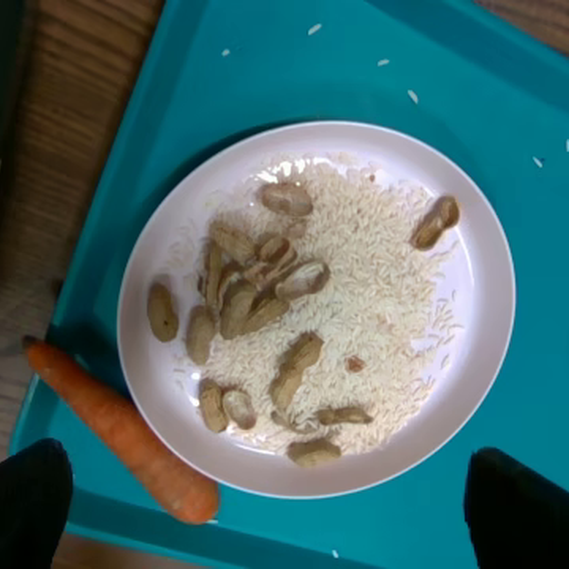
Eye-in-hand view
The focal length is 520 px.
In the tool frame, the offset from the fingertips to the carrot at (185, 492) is 4 centimeters left, 13 centimeters down and 11 centimeters forward.
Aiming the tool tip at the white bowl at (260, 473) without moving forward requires 0 centimeters left and 13 centimeters down.
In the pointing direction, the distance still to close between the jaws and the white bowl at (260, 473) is 12 centimeters.
